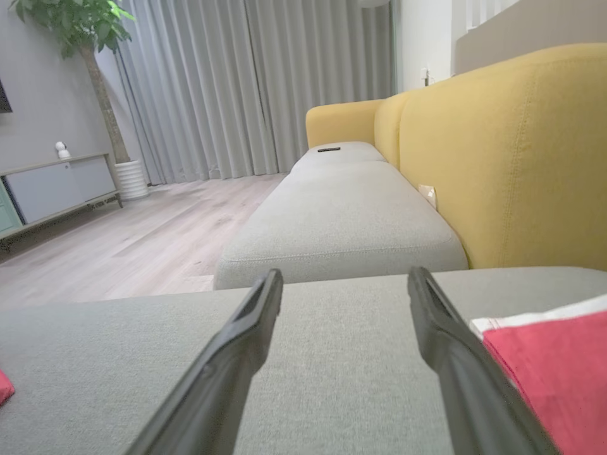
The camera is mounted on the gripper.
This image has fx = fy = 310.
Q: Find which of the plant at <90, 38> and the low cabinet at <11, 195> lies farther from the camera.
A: plant
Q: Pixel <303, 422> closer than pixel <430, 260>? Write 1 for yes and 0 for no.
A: 1
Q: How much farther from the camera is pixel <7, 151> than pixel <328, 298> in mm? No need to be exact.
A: 2010
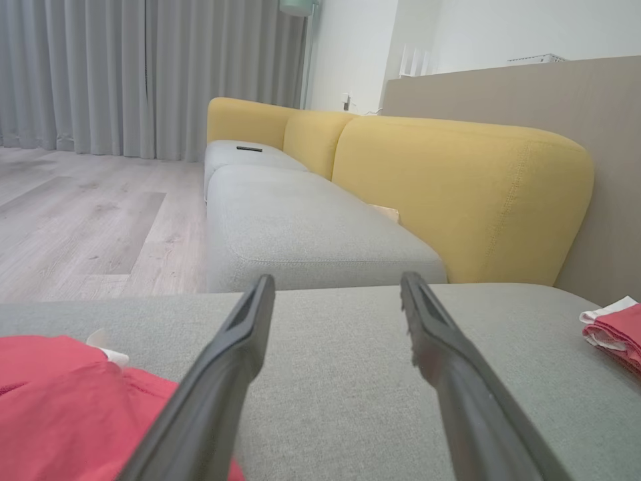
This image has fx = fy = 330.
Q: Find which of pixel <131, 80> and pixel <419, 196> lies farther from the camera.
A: pixel <131, 80>
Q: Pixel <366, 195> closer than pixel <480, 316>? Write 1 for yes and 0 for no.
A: 0
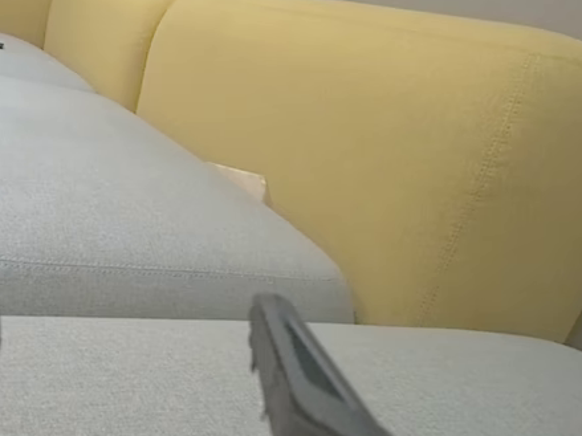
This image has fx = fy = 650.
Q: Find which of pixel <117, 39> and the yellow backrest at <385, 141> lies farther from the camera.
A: pixel <117, 39>
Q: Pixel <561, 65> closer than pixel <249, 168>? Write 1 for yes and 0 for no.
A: 1
